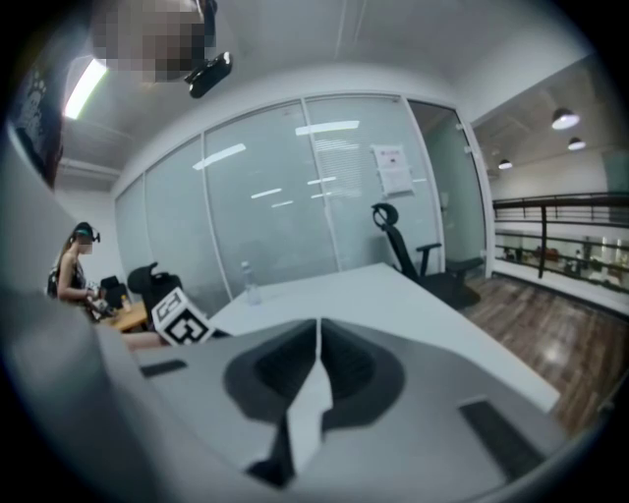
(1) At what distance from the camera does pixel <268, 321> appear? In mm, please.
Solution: 541 millimeters
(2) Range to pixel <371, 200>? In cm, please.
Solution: 120.5 centimeters
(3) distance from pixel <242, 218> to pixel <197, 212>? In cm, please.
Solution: 53.2 centimeters
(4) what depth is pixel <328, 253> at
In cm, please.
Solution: 125.3 centimeters
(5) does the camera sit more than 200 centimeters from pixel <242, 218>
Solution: Nope
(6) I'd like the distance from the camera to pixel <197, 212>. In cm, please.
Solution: 119.4 centimeters
